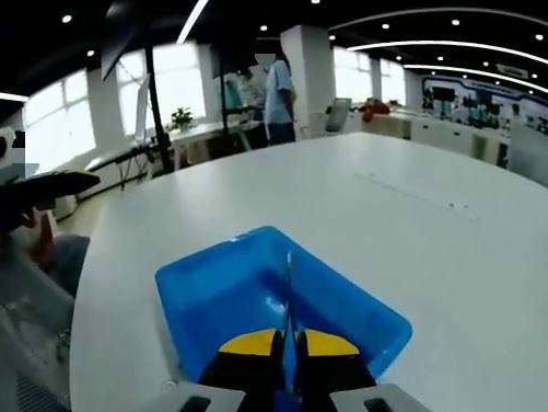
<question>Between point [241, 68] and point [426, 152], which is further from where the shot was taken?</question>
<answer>Point [241, 68] is the more distant one.</answer>
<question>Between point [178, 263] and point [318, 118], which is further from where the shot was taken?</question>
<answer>Point [318, 118] is the more distant one.</answer>
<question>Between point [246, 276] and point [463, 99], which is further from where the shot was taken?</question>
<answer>Point [463, 99] is the more distant one.</answer>
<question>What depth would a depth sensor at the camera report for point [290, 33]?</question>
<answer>Maybe 324 cm.</answer>
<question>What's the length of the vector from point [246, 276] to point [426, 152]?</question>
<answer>Somewhere around 78 cm.</answer>
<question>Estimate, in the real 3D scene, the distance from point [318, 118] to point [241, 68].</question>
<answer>Approximately 178 cm.</answer>
